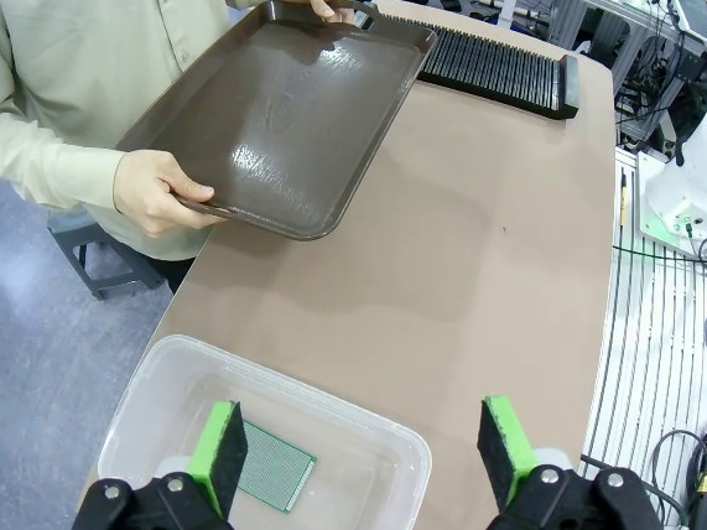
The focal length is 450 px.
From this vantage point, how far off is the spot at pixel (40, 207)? Approx. 1743 millimetres.
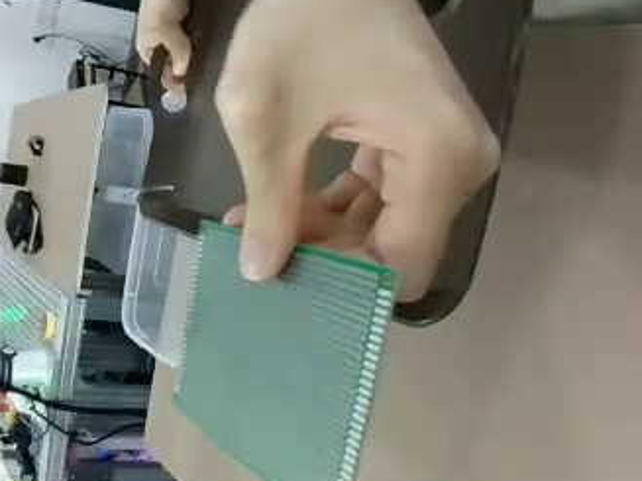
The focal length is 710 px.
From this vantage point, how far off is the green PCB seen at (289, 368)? Approx. 235 millimetres.
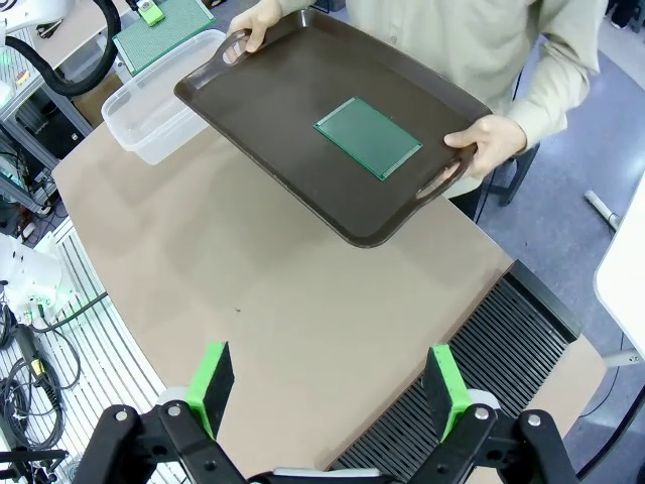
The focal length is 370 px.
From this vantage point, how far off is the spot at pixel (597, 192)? Approx. 1578 millimetres.
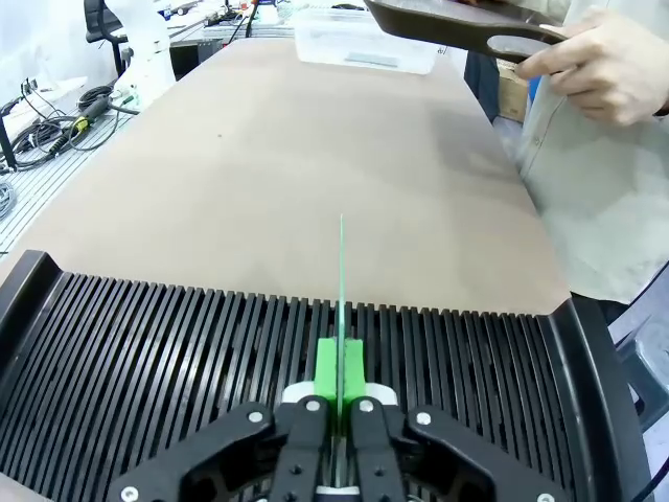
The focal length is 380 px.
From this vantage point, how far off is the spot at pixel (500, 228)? Approx. 372 millimetres.
